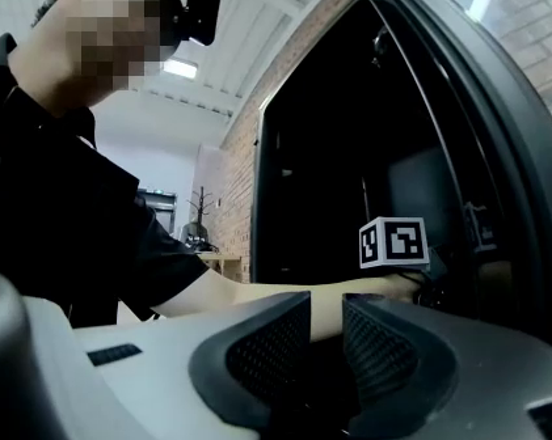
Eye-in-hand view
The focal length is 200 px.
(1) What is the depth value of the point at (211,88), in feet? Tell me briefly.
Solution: The scene depth at the point at (211,88) is 7.7 feet.
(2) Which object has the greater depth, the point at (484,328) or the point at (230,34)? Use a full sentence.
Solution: Of the point at (484,328) and the point at (230,34), the one sitting further away is the point at (230,34).
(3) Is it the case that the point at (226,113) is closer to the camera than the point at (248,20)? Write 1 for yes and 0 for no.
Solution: 0
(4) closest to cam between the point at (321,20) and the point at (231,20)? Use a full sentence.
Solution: For the point at (321,20) versus the point at (231,20), closer to the camera is the point at (321,20).
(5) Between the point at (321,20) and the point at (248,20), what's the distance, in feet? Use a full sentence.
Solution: The point at (321,20) and the point at (248,20) sit about 3.3 feet from each other.
